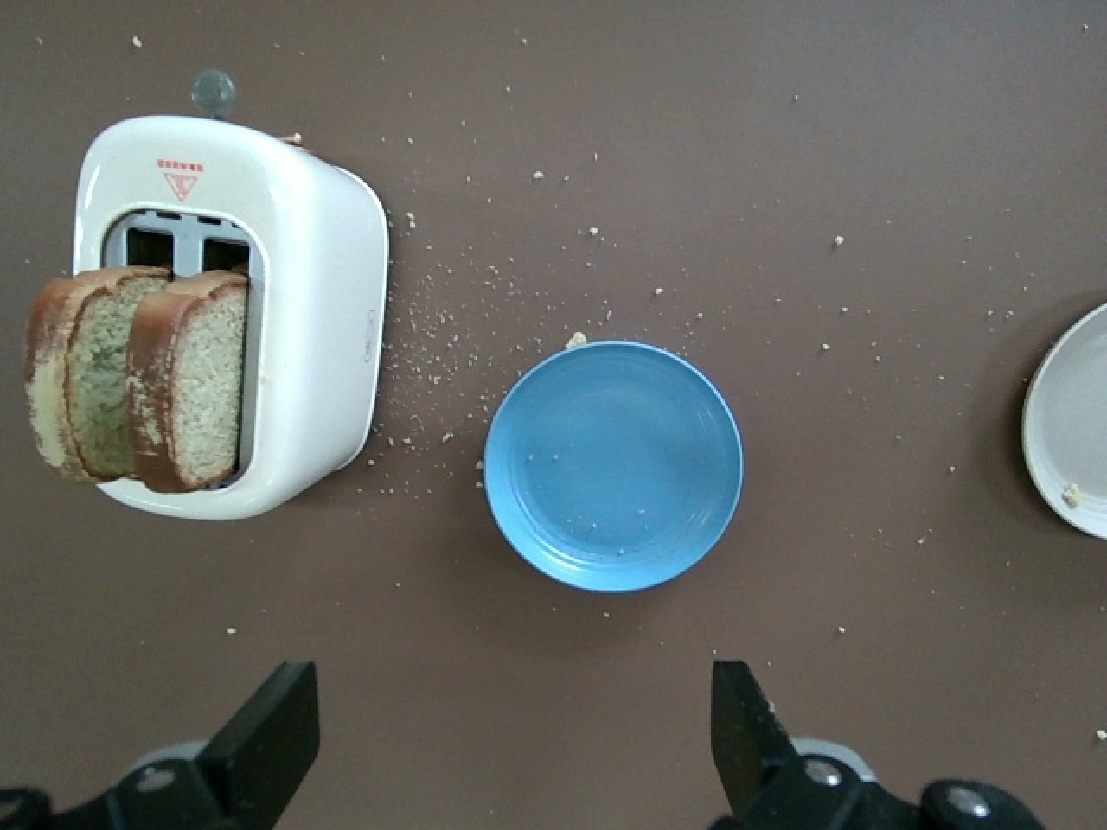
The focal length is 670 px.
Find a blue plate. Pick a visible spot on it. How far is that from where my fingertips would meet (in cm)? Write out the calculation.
Where the fingertips would meet: pixel (517, 675), depth ≈ 16.4 cm
Blue plate: pixel (613, 453), depth ≈ 52.9 cm
Forward = object depth − fingertip depth = 52.9 − 16.4 = 36.5 cm
Right of the fingertips ≈ 5.3 cm
Down from the fingertips ≈ -3.8 cm
Distance = √(forward² + right² + down²) = √(36.5² + 5.3² + (-3.8)²) = 37.1 cm
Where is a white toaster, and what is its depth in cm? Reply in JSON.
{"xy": [198, 194], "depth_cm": 34.8}
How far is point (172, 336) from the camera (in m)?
0.296
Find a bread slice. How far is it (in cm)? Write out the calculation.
Position in the image: (191, 327)
Edges: (178, 491), (191, 277)
Size in pixels = √((191 − 178)² + (491 − 277)²) = 214 px
True size ≈ 10.4 cm
Distance = focal length × true size / size in pixels = 670 × 10.4 / 214 = 32.6 cm
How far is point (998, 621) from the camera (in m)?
0.557
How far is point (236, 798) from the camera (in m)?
0.113
